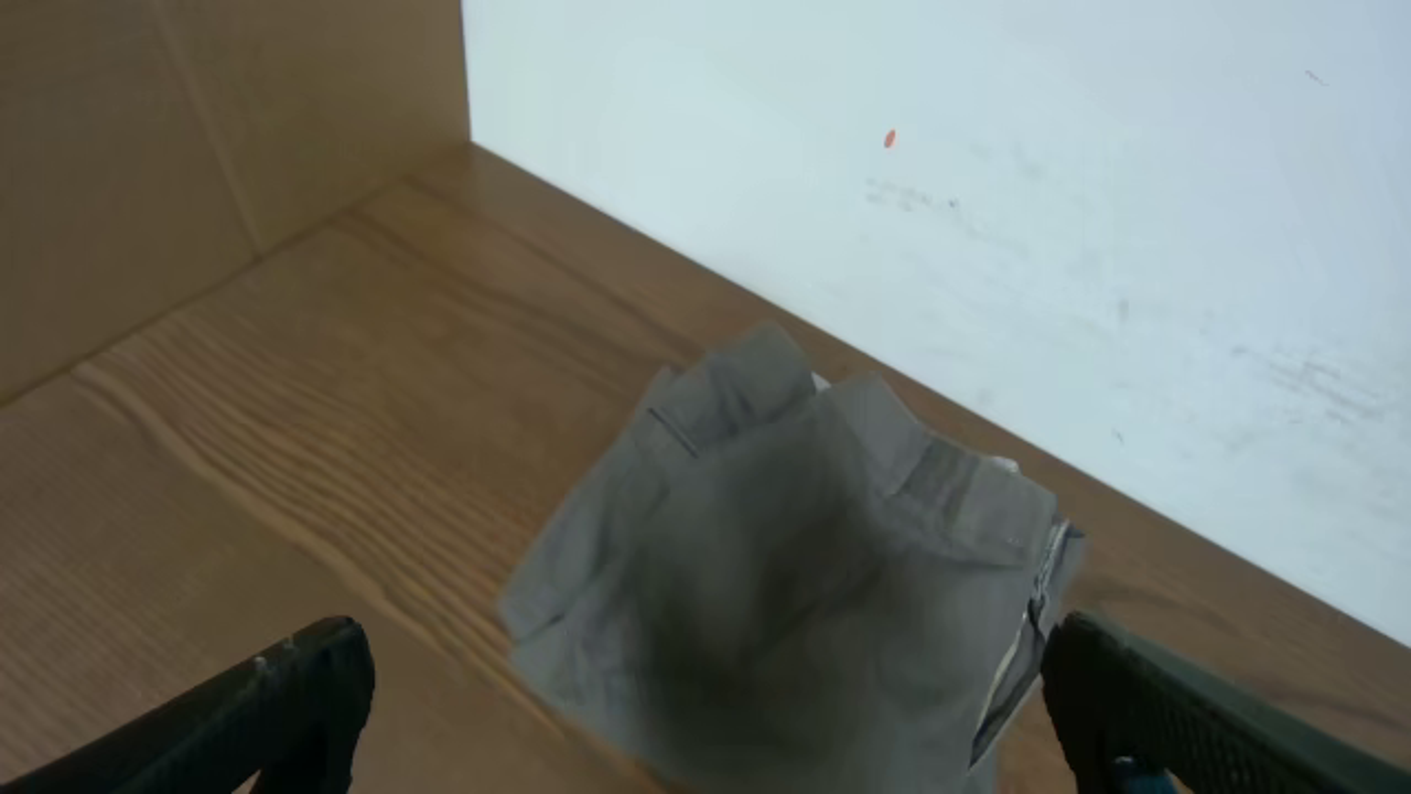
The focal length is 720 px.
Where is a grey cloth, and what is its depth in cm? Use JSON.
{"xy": [796, 572], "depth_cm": 38.6}
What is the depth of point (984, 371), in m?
0.528
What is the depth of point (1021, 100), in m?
0.405
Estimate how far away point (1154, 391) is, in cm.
47.0
